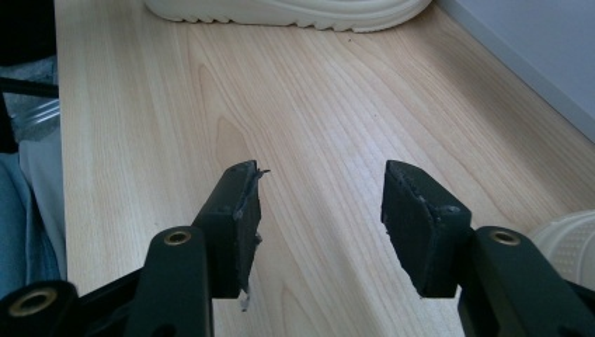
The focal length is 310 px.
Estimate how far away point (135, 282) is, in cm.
6.6
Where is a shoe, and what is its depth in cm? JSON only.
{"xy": [359, 16], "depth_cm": 23.7}
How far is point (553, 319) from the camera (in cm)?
4.9
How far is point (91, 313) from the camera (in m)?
0.06
